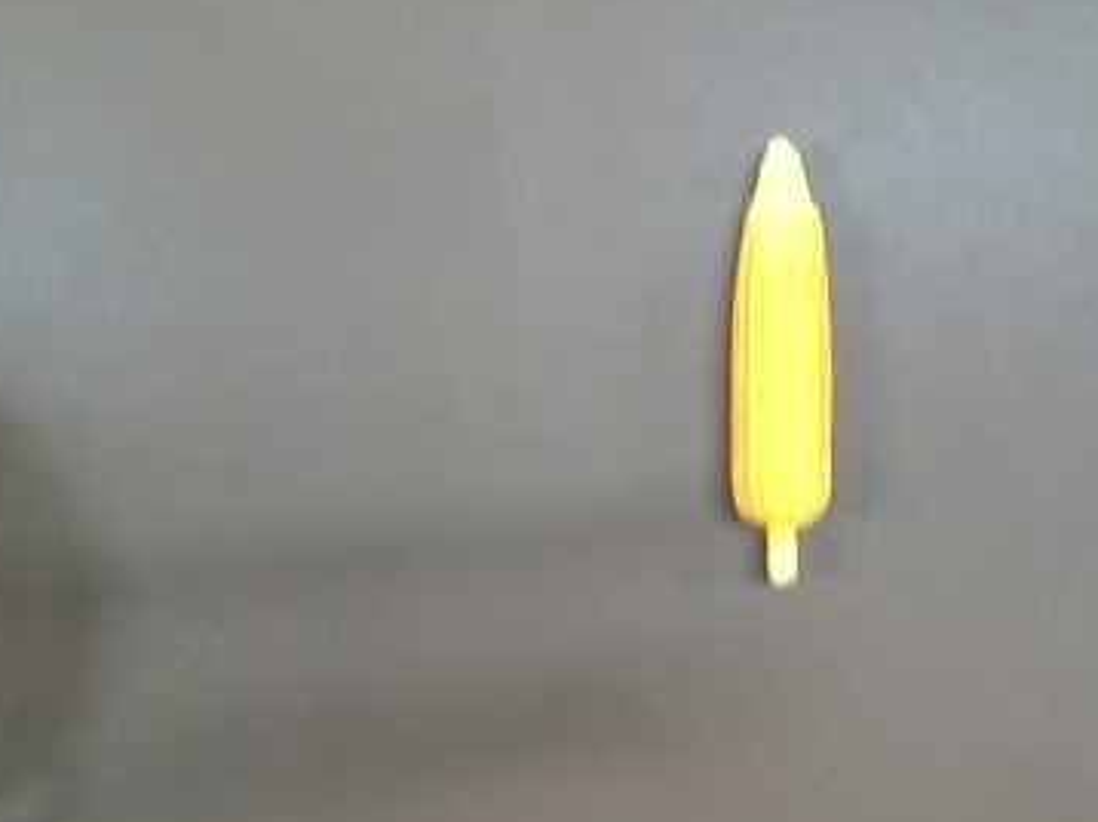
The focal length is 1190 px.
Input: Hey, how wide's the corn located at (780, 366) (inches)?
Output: 1.9 in
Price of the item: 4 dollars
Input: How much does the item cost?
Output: 4 dollars
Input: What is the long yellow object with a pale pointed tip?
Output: An ear of corn, possibly a toy
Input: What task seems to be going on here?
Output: Possibly picking up the item on the surface
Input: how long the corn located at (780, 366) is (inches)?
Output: 8.6 in
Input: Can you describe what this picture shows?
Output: A single yellow ear of corn, possibly a toy, lies on a plain grey surface with soft shadows across it.
